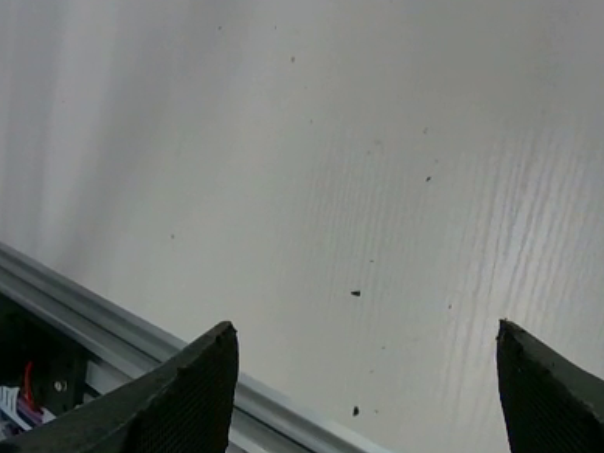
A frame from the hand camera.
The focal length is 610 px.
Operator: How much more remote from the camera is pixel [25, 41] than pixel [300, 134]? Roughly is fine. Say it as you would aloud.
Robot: twenty-two centimetres
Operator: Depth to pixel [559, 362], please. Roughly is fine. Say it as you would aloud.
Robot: eleven centimetres
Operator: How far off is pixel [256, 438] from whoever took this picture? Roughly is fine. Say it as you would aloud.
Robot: forty centimetres
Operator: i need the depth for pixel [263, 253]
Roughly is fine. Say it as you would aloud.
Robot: forty centimetres
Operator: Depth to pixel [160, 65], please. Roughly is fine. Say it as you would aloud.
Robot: forty-six centimetres
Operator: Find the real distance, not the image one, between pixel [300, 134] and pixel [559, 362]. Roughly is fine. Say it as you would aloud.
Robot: twenty-eight centimetres
